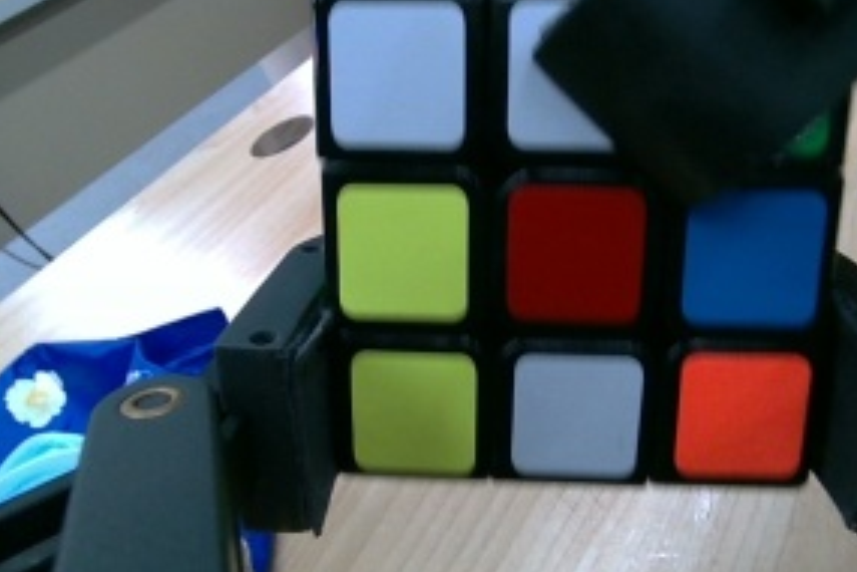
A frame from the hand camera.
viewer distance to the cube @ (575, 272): 75 millimeters
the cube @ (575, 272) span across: 16 millimeters
